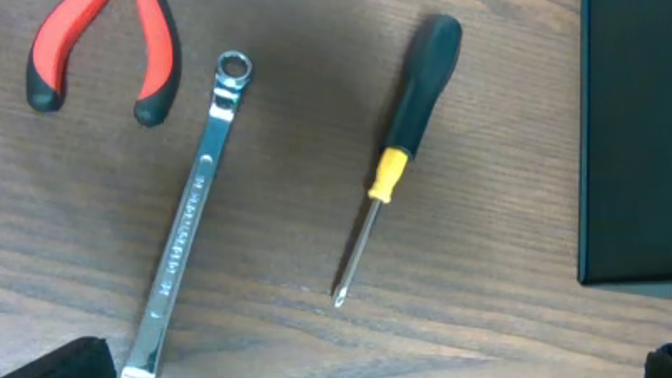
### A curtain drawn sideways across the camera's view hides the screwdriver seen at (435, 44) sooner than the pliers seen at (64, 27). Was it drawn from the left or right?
Right.

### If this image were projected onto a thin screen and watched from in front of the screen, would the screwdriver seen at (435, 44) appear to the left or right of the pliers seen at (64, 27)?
Right.

